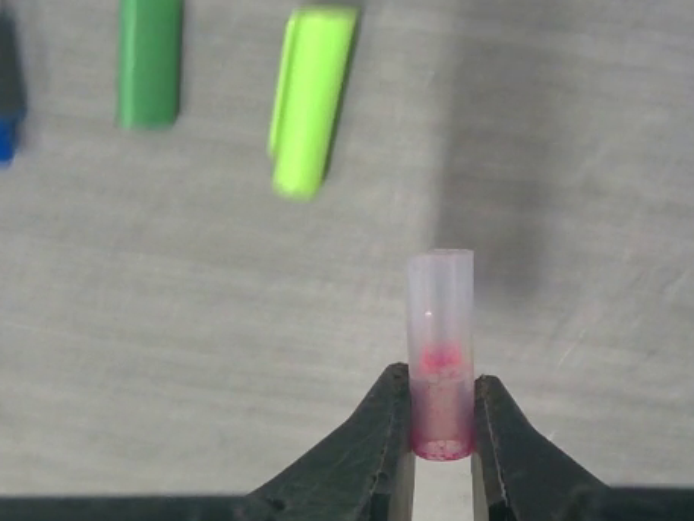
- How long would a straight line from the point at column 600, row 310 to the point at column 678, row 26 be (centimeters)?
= 6.9
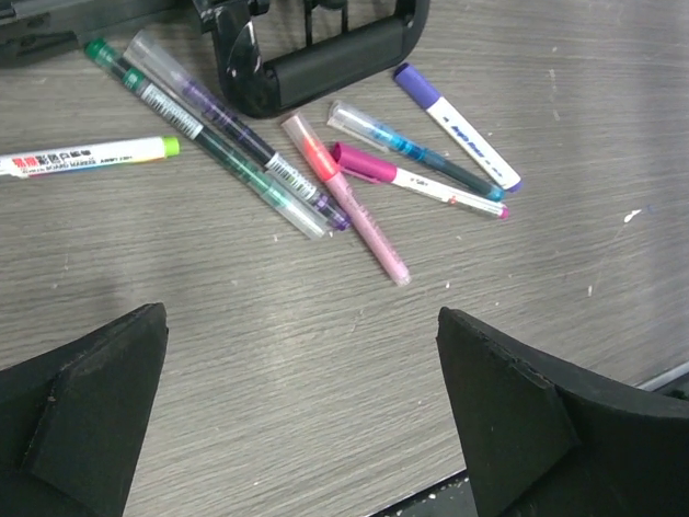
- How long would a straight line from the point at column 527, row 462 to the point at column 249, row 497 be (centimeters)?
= 19.5
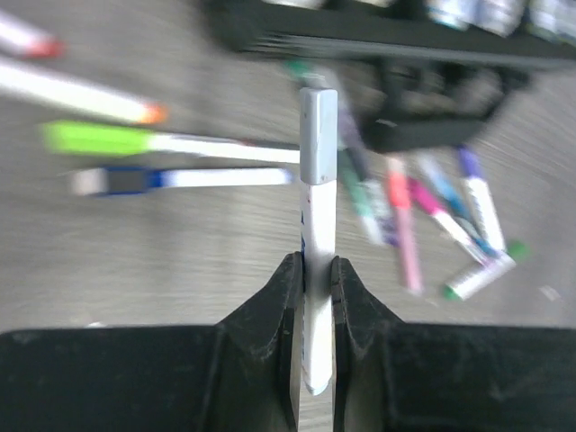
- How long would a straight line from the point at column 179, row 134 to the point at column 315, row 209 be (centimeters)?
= 11.1
